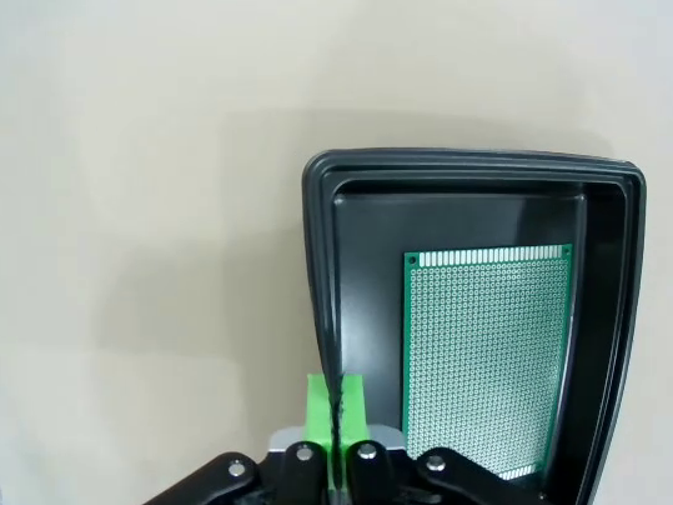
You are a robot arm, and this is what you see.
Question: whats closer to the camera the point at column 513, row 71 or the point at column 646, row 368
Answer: Pretty sure it's the point at column 513, row 71.

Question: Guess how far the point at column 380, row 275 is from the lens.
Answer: 6.4 in or so.

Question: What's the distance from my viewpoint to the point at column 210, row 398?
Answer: About 7.3 in from the camera.

